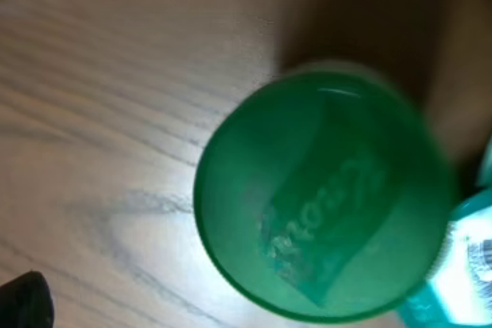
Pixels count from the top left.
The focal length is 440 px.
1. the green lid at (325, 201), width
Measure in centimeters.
6.4 centimeters
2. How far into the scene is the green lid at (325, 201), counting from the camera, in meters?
0.110 meters
